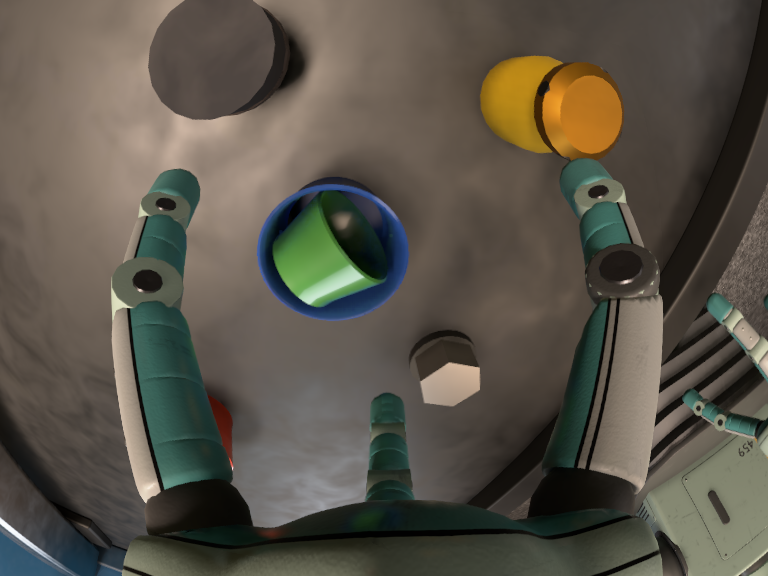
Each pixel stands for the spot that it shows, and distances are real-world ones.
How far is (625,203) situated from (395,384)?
251 millimetres

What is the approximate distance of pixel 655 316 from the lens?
0.188 ft

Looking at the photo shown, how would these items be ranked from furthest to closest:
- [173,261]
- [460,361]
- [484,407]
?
1. [484,407]
2. [460,361]
3. [173,261]

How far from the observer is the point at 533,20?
15.8 centimetres

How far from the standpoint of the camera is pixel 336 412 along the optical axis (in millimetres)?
315

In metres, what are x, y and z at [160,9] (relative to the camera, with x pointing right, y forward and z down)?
(-0.130, 0.132, -0.162)

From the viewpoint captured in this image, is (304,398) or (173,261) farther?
(304,398)

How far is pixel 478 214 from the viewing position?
0.23 m

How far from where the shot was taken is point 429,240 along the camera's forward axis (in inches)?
9.12

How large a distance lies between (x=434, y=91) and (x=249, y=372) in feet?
0.83

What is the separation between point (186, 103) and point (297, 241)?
0.09 metres

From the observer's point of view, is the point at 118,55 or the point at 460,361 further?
the point at 460,361

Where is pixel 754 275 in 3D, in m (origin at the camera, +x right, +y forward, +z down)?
(2.415, 1.415, -0.081)

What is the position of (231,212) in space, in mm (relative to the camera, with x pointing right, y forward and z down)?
(-96, 207, -48)

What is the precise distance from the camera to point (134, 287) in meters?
0.06

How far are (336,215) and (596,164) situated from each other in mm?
147

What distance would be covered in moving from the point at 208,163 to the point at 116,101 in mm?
80

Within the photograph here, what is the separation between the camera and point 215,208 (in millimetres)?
204

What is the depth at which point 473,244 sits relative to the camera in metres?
0.24

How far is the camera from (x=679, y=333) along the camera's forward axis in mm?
268

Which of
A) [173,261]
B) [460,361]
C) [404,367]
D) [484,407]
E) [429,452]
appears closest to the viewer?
[173,261]

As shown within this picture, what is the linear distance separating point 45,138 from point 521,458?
0.57m

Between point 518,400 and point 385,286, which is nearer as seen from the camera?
point 385,286
